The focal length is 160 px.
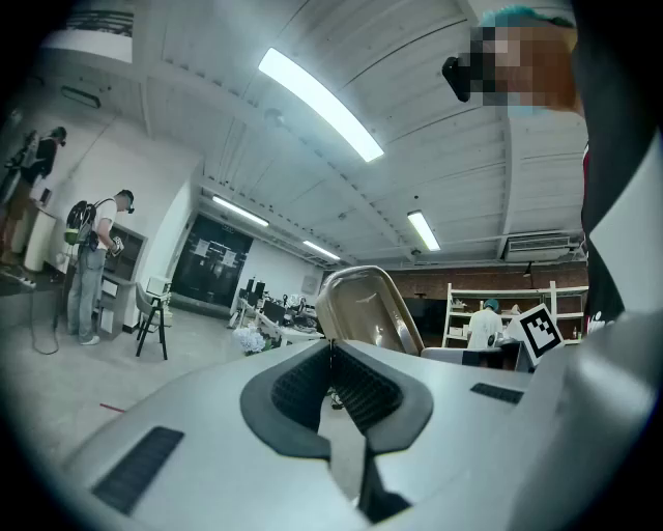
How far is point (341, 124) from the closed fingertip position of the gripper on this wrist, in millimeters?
1596

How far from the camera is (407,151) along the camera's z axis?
156.6 centimetres

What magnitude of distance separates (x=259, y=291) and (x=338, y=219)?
2411 mm

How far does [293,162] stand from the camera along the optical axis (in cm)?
211.4

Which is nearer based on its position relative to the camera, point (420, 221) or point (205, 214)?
point (420, 221)

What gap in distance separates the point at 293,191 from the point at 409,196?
82.09 inches

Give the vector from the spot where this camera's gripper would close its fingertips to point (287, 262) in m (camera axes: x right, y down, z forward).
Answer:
(-1.610, -0.108, 5.562)

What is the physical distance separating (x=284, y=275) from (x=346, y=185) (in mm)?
4134

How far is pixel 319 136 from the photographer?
1637 millimetres

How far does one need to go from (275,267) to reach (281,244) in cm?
84.2

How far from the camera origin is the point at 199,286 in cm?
408.5

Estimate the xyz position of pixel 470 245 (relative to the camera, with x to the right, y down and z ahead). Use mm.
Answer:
(3296, -450, 2958)

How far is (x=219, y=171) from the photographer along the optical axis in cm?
244.9

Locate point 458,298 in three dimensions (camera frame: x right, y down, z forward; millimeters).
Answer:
(2886, 766, 2936)

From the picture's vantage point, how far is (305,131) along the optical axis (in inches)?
62.51

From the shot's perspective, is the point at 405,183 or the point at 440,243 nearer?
the point at 405,183

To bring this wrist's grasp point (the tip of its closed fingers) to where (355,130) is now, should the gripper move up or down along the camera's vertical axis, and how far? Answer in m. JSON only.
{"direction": "up", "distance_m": 1.221}

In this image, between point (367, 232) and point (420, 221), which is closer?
point (420, 221)

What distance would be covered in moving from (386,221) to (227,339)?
14.085ft

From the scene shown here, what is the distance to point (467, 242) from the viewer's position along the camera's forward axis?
9.423 feet

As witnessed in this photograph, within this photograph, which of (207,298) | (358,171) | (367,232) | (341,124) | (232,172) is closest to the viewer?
(341,124)

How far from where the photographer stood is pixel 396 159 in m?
1.711

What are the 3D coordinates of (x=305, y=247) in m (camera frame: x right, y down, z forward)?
(-0.879, -0.583, 5.284)

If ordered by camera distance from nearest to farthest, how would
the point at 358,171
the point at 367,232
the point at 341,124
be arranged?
the point at 341,124 < the point at 358,171 < the point at 367,232

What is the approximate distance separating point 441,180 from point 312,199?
2267 millimetres

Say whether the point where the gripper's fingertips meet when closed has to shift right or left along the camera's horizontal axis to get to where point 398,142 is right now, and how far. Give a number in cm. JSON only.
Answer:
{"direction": "right", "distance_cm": 78.4}

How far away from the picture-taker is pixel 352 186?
7.858ft
